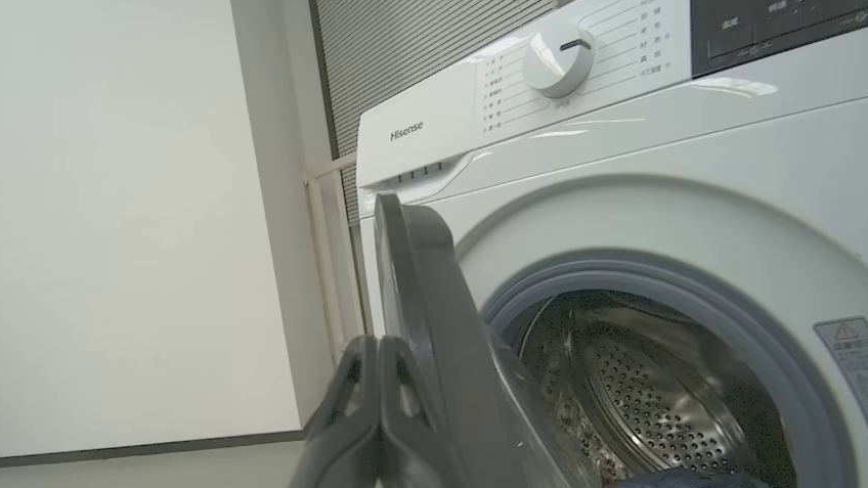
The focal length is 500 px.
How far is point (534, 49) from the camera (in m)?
0.41
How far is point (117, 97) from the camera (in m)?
1.70
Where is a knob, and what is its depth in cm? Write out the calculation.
Location: (561, 47)
Opposite edges: (529, 41), (586, 76)
Apparent size = √((586 − 529)² + (76 − 41)²) = 67 px
True size ≈ 5.5 cm
Distance from the camera = focal length × true size ÷ apparent size = 500 × 5.5 ÷ 67 = 41.0 cm
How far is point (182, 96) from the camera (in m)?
1.61
